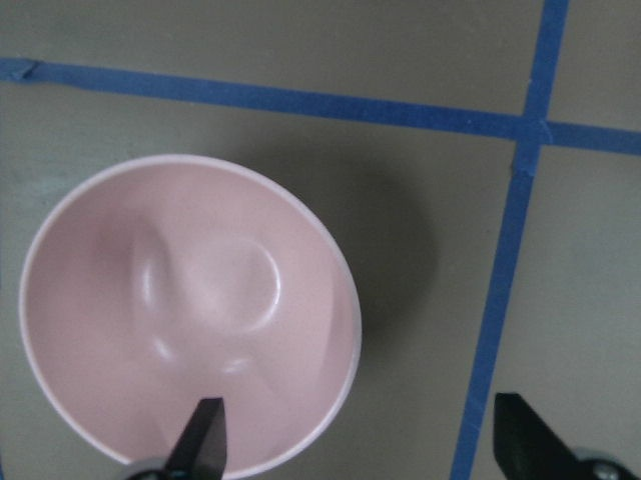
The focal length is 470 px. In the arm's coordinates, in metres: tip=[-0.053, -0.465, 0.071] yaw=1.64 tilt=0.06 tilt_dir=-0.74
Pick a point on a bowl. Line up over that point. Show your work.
Bowl: pixel (183, 282)
Spot straight below the gripper: (354, 344)
Error right in the image ~ -0.079 m
Error up in the image ~ 0.033 m
Image right, in the arm's axes = (cos(yaw), sin(yaw)) = (cos(1.64), sin(1.64)) = (-0.069, 0.998)
Image up, in the arm's axes = (-sin(yaw), cos(yaw)) = (-0.998, -0.069)
Move = error right * image right + error up * image up = -0.079 * (-0.069, 0.998) + 0.033 * (-0.998, -0.069) = (-0.027, -0.081) m
Target = tip + move = (-0.053, -0.465) + (-0.027, -0.081) = (-0.080, -0.546) m
Distance to move = sqrt((-0.027)**2 + (-0.081)**2) = 0.085 m
Lined up before moving (within 0.02 m)? 0.085 >= 0.02, so no
